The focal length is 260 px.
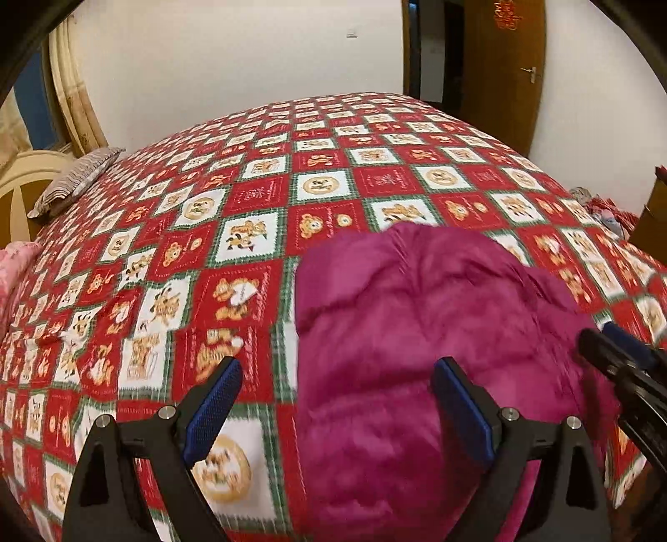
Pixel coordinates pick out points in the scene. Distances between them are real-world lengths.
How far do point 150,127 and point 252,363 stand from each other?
2.227 metres

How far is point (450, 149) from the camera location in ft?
1.389

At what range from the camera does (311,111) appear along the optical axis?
2.271 ft

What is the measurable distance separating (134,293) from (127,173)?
71.7 centimetres

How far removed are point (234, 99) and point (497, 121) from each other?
2.194 m

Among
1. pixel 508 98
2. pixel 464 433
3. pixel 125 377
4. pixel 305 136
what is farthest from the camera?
pixel 508 98

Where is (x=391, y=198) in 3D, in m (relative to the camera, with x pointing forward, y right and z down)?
(0.310, 0.072, -0.112)

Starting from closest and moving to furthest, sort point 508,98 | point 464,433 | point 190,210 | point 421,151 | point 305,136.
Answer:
1. point 464,433
2. point 190,210
3. point 421,151
4. point 305,136
5. point 508,98

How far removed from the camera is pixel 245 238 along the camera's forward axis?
0.277 metres

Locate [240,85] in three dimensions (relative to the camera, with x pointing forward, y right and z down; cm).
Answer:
(136.8, -69.7, -147.4)

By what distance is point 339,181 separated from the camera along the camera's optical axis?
344 mm

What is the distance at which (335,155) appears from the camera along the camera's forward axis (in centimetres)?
40.7

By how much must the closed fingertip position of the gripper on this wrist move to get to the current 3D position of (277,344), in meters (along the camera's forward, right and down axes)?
(0.061, -0.045, 0.011)

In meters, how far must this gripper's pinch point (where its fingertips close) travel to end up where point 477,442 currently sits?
0.084

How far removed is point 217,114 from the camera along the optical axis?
1487mm

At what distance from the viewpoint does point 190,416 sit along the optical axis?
0.216ft

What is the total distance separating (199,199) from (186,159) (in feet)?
1.017

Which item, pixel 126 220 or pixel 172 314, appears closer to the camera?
pixel 172 314

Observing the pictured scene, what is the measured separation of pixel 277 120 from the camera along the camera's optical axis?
634 mm

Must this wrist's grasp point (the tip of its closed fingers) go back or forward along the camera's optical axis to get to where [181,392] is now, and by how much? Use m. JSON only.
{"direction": "forward", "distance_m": 0.035}

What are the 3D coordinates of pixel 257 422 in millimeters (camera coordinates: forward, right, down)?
(153, -53, 94)

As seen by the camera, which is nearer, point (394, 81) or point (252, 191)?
point (252, 191)

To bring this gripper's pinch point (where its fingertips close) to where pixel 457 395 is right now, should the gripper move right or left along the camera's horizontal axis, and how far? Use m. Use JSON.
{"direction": "right", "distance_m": 0.047}

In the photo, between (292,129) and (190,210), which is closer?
(190,210)

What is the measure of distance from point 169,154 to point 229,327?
2.406ft

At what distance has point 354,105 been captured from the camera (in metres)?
0.712

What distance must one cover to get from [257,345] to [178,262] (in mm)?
163
